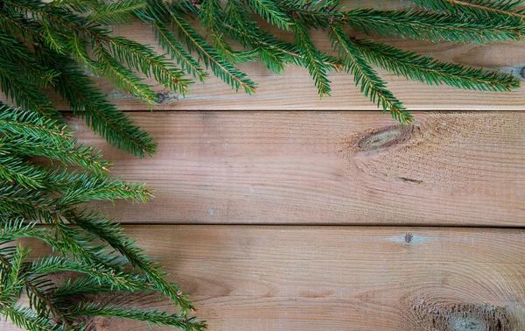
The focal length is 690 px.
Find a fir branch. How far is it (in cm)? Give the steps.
Position in the image: (434, 69)
Edges: (353, 41), (516, 87)
Size in pixels = √((516 − 353)² + (87 − 41)²) = 169 px
Actual size ≈ 14.8 cm
Distance = focal length × actual size / size in pixels = 690 × 14.8 / 169 = 60.4 cm
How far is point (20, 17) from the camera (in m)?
0.61
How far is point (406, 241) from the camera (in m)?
0.63
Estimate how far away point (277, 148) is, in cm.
64.1
